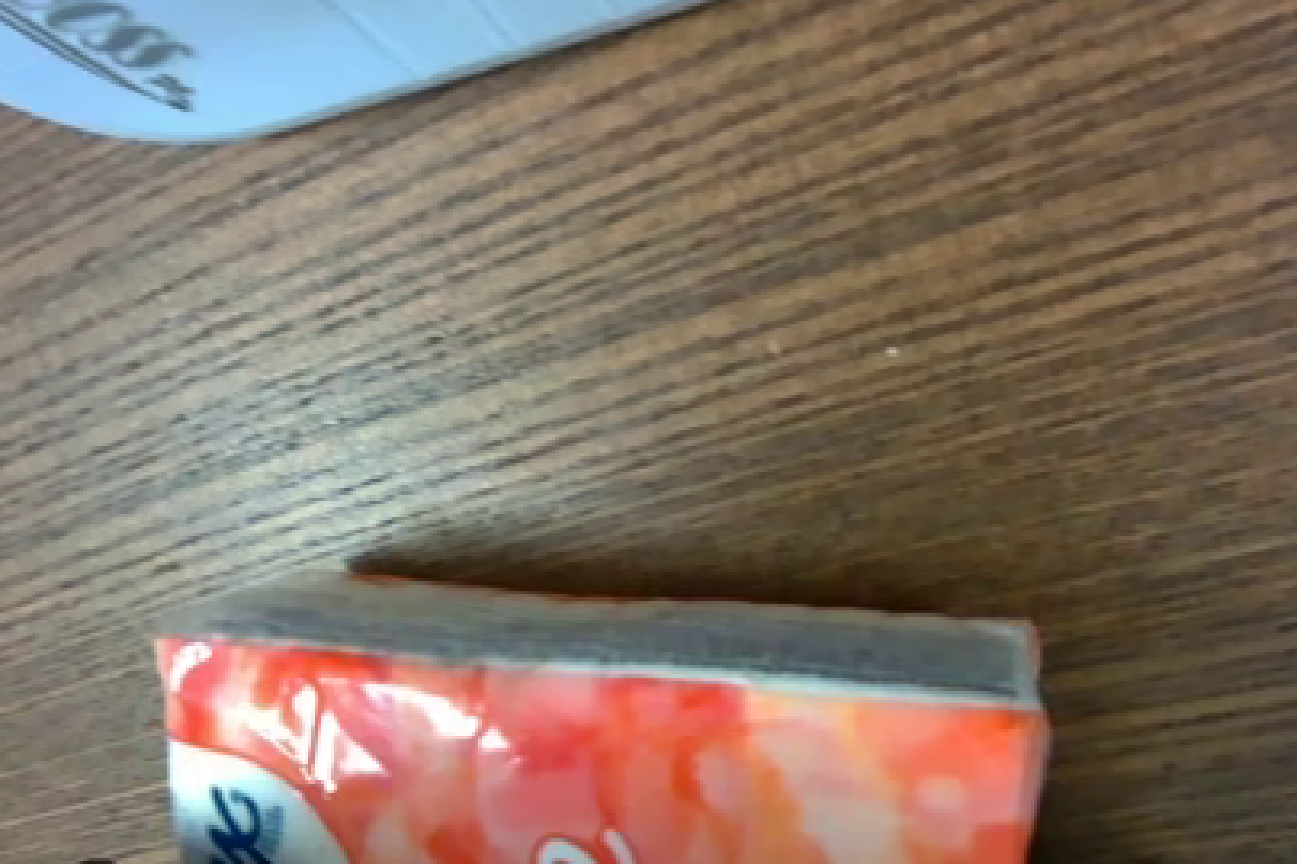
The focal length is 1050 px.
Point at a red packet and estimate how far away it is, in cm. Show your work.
Position in the image: (601, 839)
Edges: (181, 846), (1025, 846)
Span in the image = 1025 − 181 = 844 px
Actual span ≈ 7.1 cm
Depth = focal length × actual span / span in the image = 1050 × 7.1 / 844 = 8.8 cm
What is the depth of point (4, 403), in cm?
12.9
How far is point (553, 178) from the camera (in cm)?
10.4
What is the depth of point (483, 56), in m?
0.098
